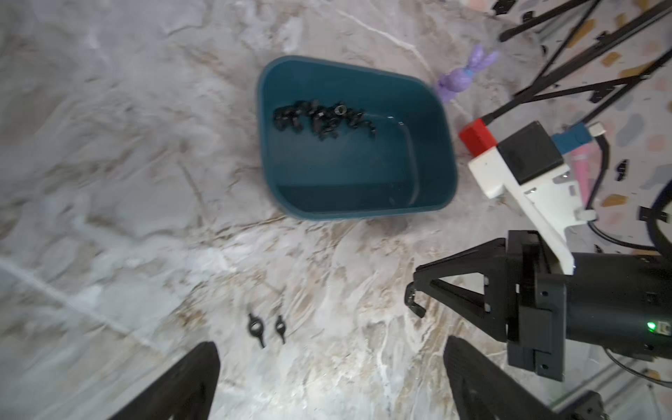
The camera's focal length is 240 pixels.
**Question:** Which of these is closer to the viewer: pixel [261, 369] or pixel [167, 385]?
**Answer:** pixel [167, 385]

**Question:** Pixel [81, 97]: more than 20 in from the lens or not?
**Answer:** no

**Question:** distance pixel [395, 54] and pixel [230, 135]
Measure in inches. Roughly is fine. Digits only.
**Answer:** 12

**Question:** Report the point-to-point distance between pixel [167, 385] and pixel [81, 97]. Measure in inches. Roughly is fine. Digits only.
**Answer:** 11

**Question:** Could you estimate how far pixel [290, 169] is from the camera? Measure in inches. Roughly is fine. Digits only.
**Answer:** 11

**Question:** Taking depth into account, what's the distance between pixel [157, 267] and pixel [261, 369]? Measure in inches. Roughly is fine. Digits only.
**Answer:** 5

